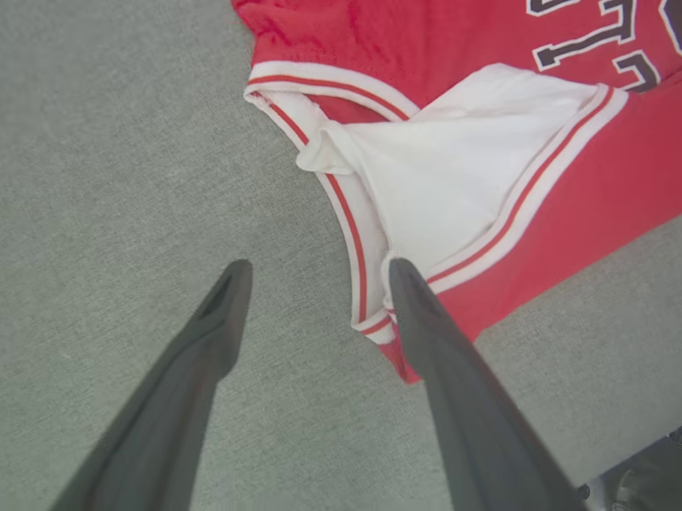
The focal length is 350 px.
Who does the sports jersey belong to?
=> The photo can't tell me that.
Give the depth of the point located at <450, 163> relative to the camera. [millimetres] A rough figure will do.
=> 180 millimetres or so.
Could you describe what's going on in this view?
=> A red piece of clothing with white and red striped trim and dark, white-edged lettering lies crumpled on a plain grey surface, with white fabric showing at its opening. Two dark gripper fingers reach in from the bottom, with the tip of the right one over the edge of the cloth. Part of some other dark object shows in the bottom right corner.
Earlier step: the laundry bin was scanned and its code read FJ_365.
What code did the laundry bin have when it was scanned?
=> It was FJ_365.
